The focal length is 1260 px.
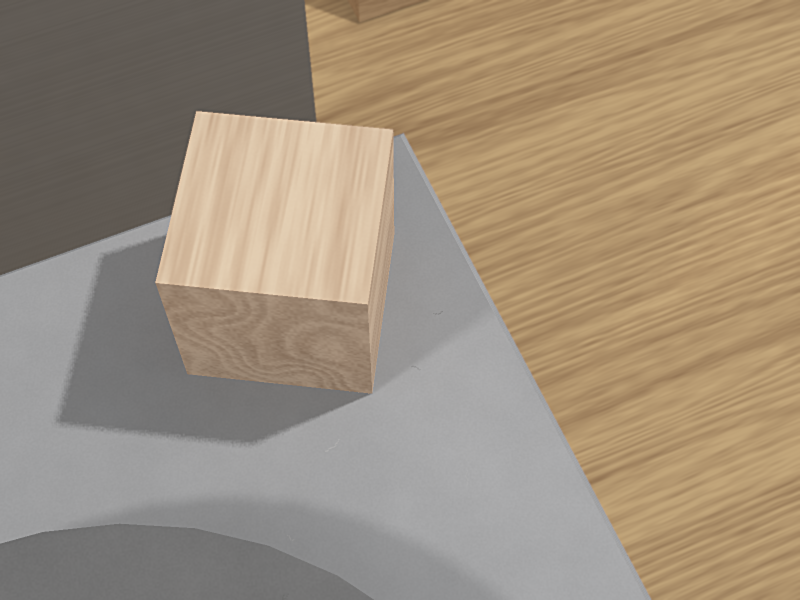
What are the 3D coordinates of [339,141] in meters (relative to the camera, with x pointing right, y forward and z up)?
(-0.017, 0.347, 0.044)

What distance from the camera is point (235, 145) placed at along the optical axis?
34.6cm

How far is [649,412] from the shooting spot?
1.245 metres

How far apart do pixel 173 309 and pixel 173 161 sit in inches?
10.72

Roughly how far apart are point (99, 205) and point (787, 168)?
972 millimetres

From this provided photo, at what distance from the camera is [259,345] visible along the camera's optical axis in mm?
351

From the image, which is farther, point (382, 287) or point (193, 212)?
point (382, 287)

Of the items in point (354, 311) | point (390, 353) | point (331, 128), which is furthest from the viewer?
point (390, 353)

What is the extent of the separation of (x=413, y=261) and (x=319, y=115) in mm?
1050

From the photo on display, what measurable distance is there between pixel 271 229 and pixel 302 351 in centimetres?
3.8

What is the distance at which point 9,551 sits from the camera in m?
0.323

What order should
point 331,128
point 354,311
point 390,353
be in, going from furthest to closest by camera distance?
1. point 390,353
2. point 331,128
3. point 354,311

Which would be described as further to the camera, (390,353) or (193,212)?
(390,353)

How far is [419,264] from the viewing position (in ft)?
1.286

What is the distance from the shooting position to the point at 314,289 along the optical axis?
0.324 m

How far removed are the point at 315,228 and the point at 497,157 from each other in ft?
3.527

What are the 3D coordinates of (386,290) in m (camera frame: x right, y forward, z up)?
(-0.004, 0.387, 0.003)

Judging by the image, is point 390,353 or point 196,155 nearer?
point 196,155

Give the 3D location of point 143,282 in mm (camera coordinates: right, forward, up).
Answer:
(-79, 389, 5)

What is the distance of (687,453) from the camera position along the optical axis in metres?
1.224

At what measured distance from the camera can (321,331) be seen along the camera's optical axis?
0.339 metres

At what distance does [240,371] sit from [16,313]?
0.074m

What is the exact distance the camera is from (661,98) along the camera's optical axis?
1430 millimetres
